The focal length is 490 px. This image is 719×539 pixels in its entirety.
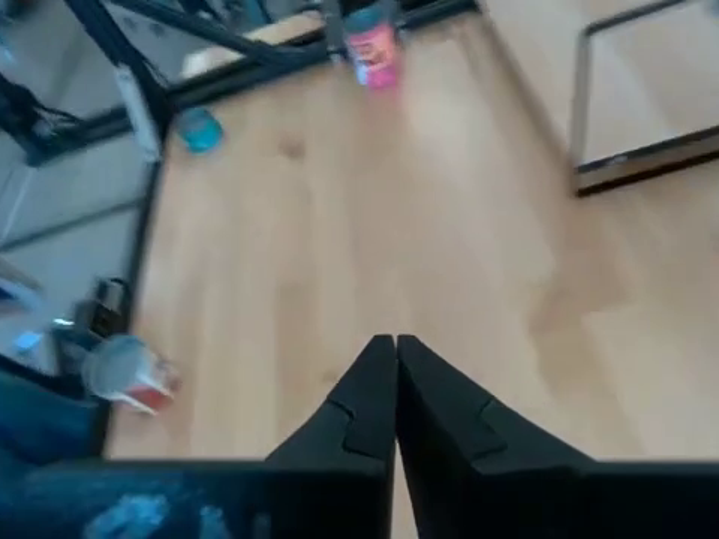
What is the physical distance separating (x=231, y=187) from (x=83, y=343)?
0.270 meters

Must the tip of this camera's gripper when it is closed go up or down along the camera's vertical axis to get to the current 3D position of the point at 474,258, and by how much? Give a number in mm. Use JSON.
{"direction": "up", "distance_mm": 29}

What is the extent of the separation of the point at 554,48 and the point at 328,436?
1.986ft

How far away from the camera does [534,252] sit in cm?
46.3

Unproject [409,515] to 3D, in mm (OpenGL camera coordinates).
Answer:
(38, -186, -369)

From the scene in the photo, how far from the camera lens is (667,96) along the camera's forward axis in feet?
1.509

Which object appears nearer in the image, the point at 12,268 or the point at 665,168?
the point at 665,168

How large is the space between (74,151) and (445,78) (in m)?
0.660

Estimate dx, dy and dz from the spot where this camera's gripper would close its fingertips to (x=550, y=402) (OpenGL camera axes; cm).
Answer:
(14.2, -8.7, -27.5)

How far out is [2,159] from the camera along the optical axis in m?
2.847

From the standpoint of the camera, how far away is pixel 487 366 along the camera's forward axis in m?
0.415

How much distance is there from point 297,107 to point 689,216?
0.519 meters

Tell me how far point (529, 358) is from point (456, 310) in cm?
7.8

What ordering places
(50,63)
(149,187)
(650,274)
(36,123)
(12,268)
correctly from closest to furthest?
(650,274) < (149,187) < (36,123) < (12,268) < (50,63)

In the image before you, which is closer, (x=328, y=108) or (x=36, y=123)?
(x=328, y=108)

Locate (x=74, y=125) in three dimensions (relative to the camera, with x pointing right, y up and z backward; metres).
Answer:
(-0.525, 0.266, -0.873)

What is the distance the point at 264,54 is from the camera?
75.4 cm

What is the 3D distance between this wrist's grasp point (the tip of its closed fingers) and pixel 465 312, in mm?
353

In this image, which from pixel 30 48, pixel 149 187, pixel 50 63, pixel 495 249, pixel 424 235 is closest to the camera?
pixel 495 249

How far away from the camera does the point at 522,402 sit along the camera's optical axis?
1.282 ft

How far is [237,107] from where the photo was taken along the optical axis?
77.1 centimetres

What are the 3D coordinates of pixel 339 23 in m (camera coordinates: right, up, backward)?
(-0.031, 0.375, -0.732)

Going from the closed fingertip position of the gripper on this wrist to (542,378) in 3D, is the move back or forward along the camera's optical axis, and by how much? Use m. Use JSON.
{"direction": "forward", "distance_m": 0.287}

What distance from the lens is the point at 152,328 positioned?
0.560 metres

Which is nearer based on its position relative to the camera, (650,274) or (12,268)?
(650,274)

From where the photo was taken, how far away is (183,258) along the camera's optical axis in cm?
60.9

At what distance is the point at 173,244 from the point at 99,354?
191 mm
